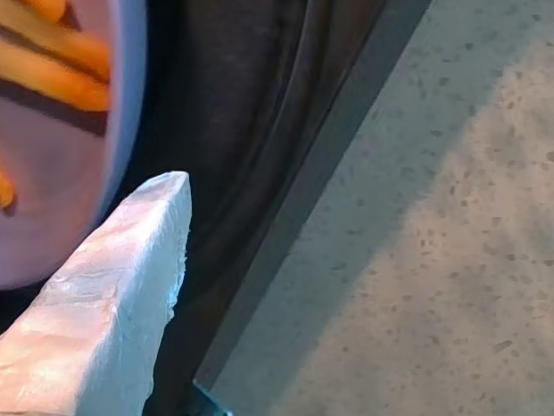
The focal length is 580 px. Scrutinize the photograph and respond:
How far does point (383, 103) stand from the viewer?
192 millimetres

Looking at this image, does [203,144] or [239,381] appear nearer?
[203,144]

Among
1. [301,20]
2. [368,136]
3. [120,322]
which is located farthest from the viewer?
[368,136]

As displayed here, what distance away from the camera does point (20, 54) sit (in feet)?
0.566

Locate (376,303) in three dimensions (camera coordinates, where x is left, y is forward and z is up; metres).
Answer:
(-0.039, 0.218, -0.037)

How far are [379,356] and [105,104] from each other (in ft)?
0.456

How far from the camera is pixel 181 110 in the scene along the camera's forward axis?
167 mm

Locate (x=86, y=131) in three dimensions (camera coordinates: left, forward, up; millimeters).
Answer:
(56, 179, 23)

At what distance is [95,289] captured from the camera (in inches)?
3.54

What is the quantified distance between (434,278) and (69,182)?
12.8cm

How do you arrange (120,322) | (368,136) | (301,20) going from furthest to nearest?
(368,136)
(301,20)
(120,322)

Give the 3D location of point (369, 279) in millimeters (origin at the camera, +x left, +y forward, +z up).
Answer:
(-36, 216, -28)

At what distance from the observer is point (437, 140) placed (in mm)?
187

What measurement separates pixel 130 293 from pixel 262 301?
0.158 m

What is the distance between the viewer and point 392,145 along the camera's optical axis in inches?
7.67

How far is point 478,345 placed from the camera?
0.201 m

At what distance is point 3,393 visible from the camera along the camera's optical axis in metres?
0.074

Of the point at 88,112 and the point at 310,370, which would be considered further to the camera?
the point at 310,370

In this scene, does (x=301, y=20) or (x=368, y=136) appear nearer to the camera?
(x=301, y=20)

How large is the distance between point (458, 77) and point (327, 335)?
11.6 cm

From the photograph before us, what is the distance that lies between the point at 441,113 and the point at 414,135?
0.46 inches

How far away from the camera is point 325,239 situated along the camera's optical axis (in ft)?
0.723

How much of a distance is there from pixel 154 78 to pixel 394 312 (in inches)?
4.72
